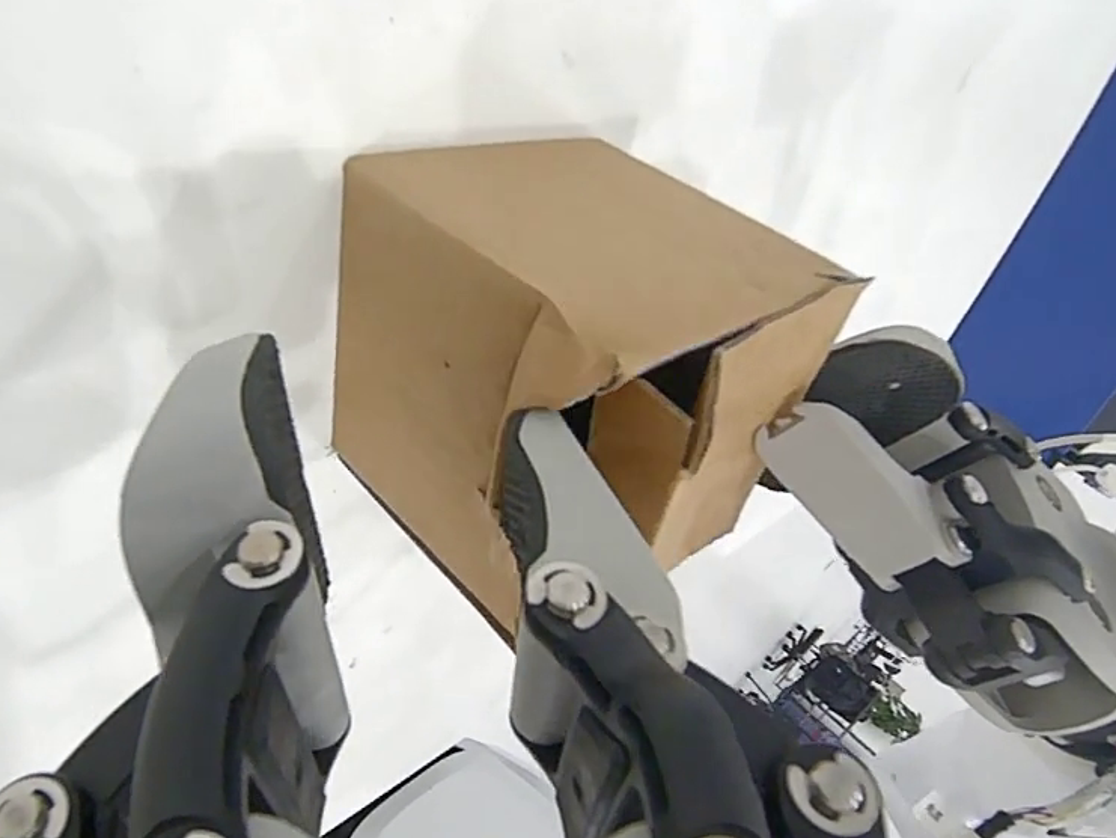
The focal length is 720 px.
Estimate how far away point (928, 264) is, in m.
0.458
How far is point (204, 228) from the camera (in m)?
0.137
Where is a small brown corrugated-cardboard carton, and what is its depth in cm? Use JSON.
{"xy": [503, 279], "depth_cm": 13.0}
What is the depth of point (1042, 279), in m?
0.869
